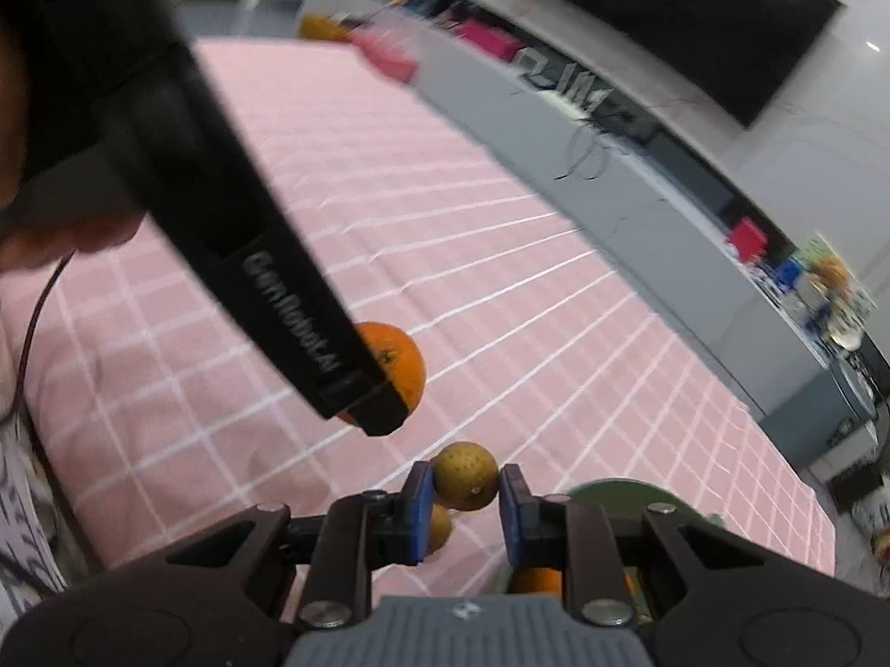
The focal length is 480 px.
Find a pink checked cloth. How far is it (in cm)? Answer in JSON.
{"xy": [166, 425], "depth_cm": 22.4}
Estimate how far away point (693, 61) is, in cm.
137.3
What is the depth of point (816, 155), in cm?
130.5
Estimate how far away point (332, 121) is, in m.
0.523
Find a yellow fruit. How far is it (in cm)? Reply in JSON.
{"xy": [465, 472], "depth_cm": 14.6}
